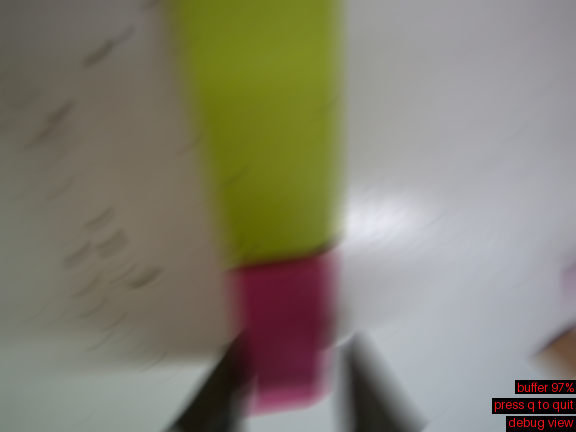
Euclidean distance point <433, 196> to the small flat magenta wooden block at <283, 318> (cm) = 5.9
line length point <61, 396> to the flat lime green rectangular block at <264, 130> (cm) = 12.5
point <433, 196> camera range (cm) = 7.6
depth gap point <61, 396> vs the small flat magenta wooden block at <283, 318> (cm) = 2.3
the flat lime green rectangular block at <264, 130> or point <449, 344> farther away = point <449, 344>
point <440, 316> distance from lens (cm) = 10.0
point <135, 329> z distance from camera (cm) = 8.6
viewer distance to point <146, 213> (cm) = 6.9
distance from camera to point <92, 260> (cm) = 7.4
